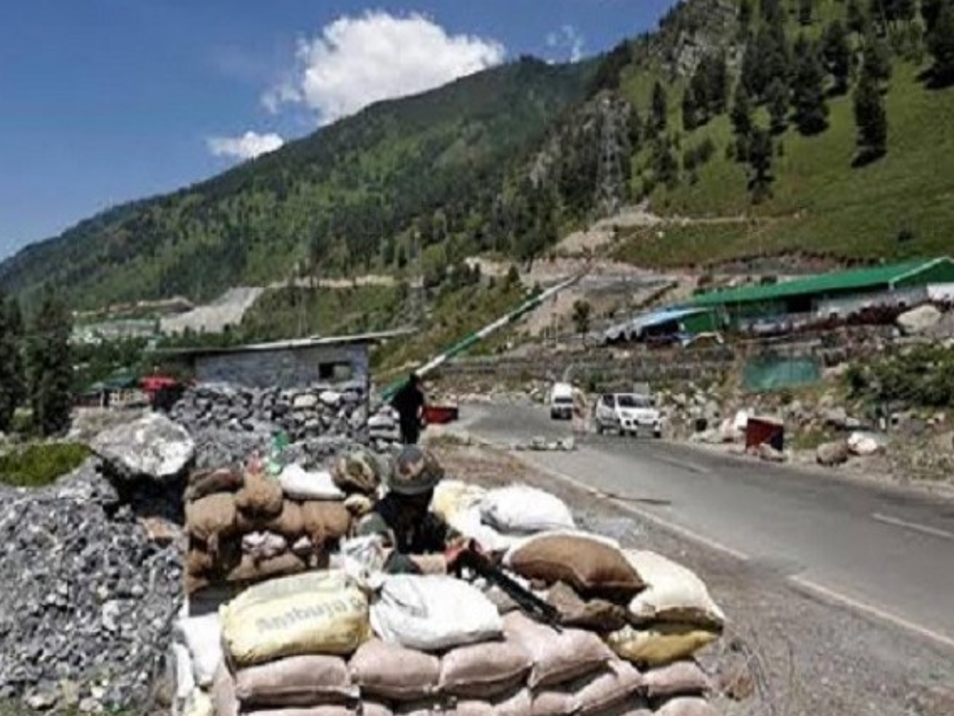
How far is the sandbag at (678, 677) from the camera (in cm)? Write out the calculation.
Endpoints: (642, 685), (711, 680)
Real size ≈ 39.3 cm
Size in pixels = √((711 − 642)² + (685 − 680)²) = 69 px
Focal length ≈ 930 px
Distance = focal length × real size ÷ size in pixels = 930 × 39.3 ÷ 69 = 529.7 cm
